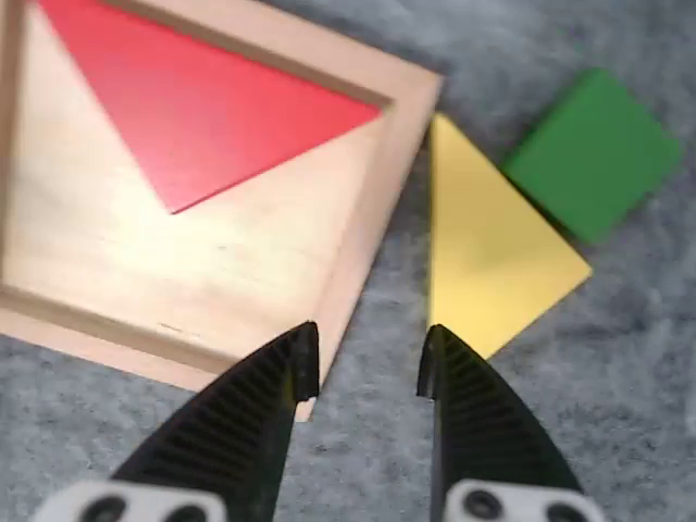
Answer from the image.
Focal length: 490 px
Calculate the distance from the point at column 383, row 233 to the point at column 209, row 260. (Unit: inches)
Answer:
~2.3in
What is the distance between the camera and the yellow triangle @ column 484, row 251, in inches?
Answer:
~6.3in
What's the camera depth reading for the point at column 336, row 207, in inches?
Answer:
~6.2in
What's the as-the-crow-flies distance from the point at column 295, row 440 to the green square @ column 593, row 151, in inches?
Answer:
~5.7in
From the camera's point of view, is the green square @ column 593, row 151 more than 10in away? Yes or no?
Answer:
no
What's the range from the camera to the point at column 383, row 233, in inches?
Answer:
~6.4in
